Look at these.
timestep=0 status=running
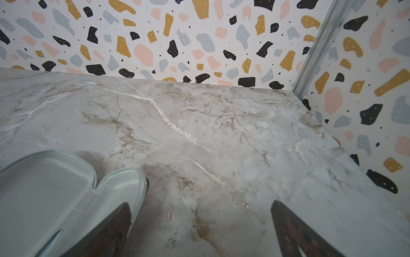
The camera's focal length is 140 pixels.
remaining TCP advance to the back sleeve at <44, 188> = 2.8 inches
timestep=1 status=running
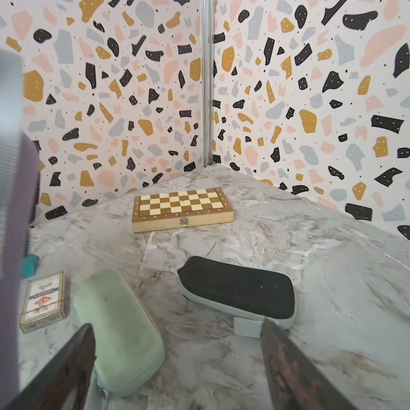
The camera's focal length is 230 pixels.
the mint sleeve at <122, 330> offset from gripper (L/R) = 2.9 inches to the left
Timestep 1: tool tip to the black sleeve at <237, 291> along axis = 7.3 inches
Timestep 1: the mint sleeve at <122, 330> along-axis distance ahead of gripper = 5.3 inches
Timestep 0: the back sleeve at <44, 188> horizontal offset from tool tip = 8.3 inches to the left
